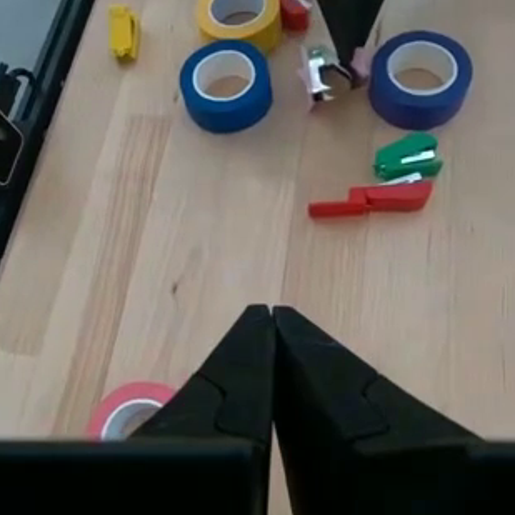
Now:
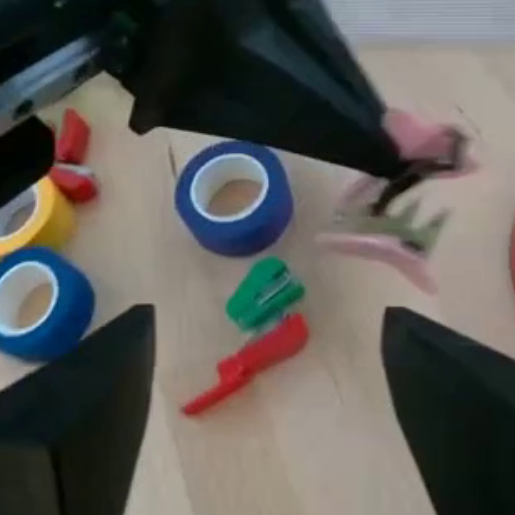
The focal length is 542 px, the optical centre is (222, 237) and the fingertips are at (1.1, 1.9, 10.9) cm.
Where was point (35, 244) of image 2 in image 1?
[250, 41]
